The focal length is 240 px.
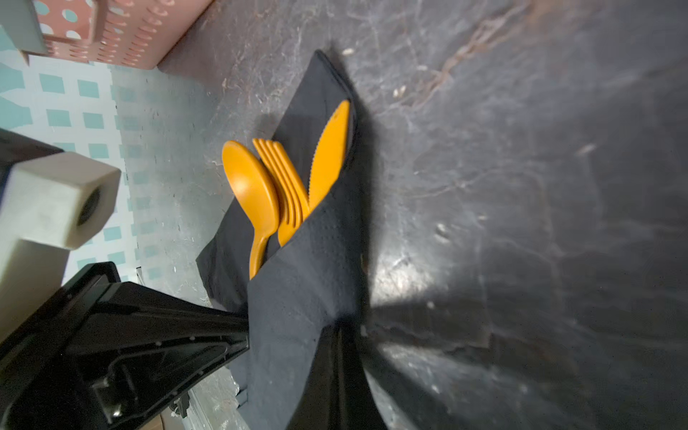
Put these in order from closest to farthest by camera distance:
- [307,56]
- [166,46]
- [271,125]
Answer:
[307,56]
[271,125]
[166,46]

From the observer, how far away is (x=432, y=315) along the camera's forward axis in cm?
7.1

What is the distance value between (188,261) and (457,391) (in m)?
0.27

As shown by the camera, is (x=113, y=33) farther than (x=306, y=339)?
Yes

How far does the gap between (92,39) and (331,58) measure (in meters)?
0.19

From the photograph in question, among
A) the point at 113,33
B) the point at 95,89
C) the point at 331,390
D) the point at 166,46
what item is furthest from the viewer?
the point at 95,89

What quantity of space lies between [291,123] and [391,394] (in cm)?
10.5

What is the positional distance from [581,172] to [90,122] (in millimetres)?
771

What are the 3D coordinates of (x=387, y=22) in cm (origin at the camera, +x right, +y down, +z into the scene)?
(1.4, -4.9, 6.9)

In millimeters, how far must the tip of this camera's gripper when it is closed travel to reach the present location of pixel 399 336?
28

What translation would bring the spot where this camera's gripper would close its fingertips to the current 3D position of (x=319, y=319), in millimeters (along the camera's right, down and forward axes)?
(-7, -7, 4)

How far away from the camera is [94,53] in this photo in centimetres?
18.9

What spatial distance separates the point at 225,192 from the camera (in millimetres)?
163

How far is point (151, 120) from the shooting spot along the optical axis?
284 millimetres

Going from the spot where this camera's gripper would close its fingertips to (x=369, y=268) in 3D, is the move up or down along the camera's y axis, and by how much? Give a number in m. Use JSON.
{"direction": "up", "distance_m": 0.030}

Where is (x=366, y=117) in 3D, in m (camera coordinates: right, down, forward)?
(0.009, -0.027, 0.078)

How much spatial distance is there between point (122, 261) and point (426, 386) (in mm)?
760

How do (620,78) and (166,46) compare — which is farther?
(166,46)

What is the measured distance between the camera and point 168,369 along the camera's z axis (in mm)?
145

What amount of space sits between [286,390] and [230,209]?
0.10 meters

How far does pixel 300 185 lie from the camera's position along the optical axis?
0.10 m

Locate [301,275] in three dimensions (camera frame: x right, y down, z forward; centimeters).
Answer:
(-1.5, 2.7, 9.9)

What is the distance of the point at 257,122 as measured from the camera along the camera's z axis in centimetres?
12.3

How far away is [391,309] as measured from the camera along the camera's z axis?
81 millimetres

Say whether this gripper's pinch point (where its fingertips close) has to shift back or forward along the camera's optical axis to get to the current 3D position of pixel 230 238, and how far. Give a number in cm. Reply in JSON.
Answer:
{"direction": "forward", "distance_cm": 6.4}

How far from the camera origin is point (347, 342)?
82 millimetres
